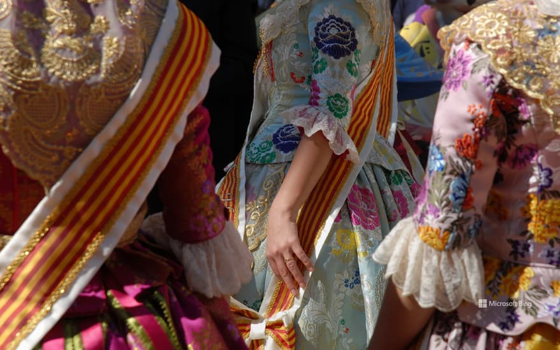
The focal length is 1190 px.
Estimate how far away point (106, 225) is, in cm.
175.0
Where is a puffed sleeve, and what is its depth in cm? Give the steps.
Pixel: (450, 189)
Edges: (427, 306), (478, 48)
Size in the image = sqrt((478 - 427)^2 + (306 - 48)^2) = 263 px
Actual size: about 38.4 cm
Depth = focal length * actual size / size in the image = 1190 * 38.4 / 263 = 173.7 cm
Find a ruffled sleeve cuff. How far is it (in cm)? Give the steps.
Pixel: (207, 259)
Edges: (142, 226), (249, 279)
Size in the image = sqrt((249 - 142)^2 + (279 - 226)^2) = 119 px
Actual size: about 19.0 cm
Depth = focal length * actual size / size in the image = 1190 * 19.0 / 119 = 190.0 cm
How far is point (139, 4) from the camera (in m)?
1.749
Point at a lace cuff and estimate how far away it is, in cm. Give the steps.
Pixel: (431, 269)
Edges: (380, 245), (482, 293)
Size in the image = sqrt((482 - 380)^2 + (293 - 245)^2) = 113 px
Actual size: about 16.5 cm
Depth = focal length * actual size / size in the image = 1190 * 16.5 / 113 = 173.8 cm
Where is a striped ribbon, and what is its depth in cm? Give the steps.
Pixel: (341, 166)
Edges: (270, 316), (392, 31)
Size in the image = sqrt((392 - 270)^2 + (316 - 31)^2) = 310 px
Actual size: about 62.2 cm
Depth = focal length * actual size / size in the image = 1190 * 62.2 / 310 = 238.8 cm
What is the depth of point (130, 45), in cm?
173.2
